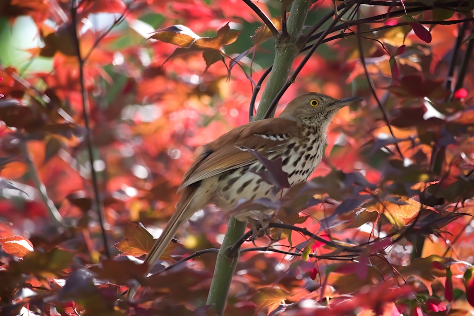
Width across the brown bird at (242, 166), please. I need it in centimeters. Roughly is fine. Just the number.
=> 7
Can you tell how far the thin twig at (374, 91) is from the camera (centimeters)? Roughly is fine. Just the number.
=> 54
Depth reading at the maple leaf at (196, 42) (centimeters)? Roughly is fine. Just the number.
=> 53
